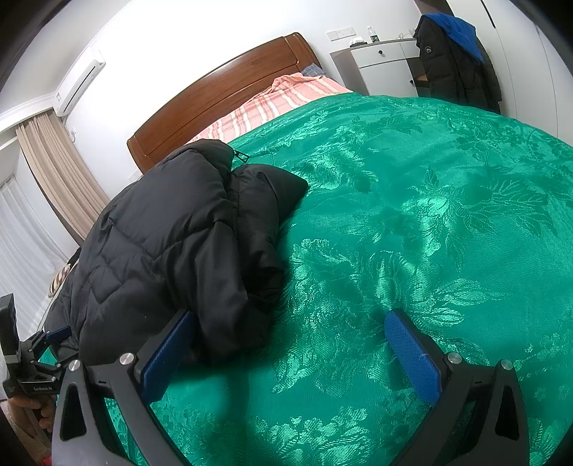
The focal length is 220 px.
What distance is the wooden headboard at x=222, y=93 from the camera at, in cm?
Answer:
143.7 cm
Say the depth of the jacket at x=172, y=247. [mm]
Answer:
110 mm
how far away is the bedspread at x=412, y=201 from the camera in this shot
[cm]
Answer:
14.0 cm
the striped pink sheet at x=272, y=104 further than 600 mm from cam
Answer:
Yes
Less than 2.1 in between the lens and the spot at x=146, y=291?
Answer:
No
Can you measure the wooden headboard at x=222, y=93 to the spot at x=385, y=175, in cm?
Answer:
185.0 cm
